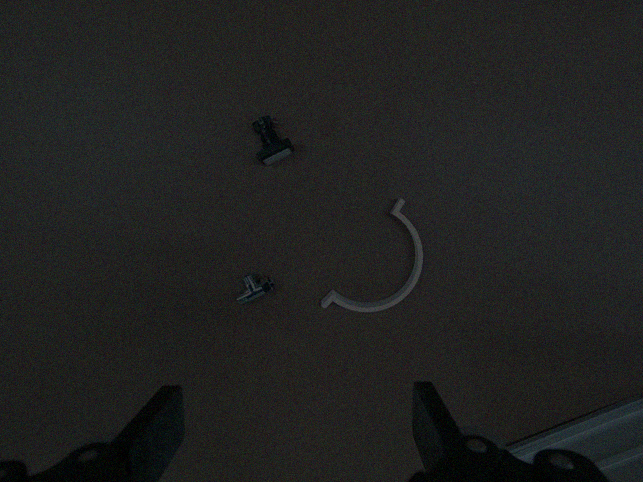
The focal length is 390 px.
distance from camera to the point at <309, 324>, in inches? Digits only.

23.5

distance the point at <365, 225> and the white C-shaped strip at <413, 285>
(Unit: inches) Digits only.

4.4

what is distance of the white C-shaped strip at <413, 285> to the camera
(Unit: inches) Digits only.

22.5

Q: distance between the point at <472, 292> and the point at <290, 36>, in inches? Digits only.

18.0

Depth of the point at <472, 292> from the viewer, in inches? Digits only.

23.0

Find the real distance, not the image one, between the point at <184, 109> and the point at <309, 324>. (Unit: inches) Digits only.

14.5

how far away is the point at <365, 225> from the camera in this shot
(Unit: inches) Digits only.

22.7

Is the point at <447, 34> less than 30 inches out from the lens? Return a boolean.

True

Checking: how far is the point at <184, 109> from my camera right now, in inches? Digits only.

22.2

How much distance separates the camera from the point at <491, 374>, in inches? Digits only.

23.6

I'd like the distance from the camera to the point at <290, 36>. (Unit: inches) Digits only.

21.6

